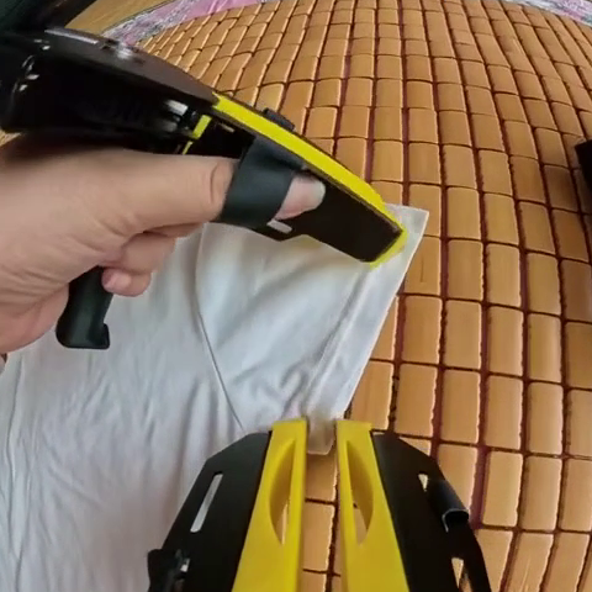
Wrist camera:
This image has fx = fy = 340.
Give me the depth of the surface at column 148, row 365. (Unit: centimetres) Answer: I'd estimate 22.7 centimetres.
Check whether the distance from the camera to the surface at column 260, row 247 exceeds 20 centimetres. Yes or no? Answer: yes
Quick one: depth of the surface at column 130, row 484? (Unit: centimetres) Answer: 19.5 centimetres.
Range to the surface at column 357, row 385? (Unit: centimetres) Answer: I'd say 18.5 centimetres.
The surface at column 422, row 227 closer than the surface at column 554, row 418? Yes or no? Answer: no
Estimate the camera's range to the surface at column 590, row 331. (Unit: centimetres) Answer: I'd say 16.6 centimetres.
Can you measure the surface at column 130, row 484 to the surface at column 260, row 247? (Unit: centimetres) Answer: It's about 18.2 centimetres.
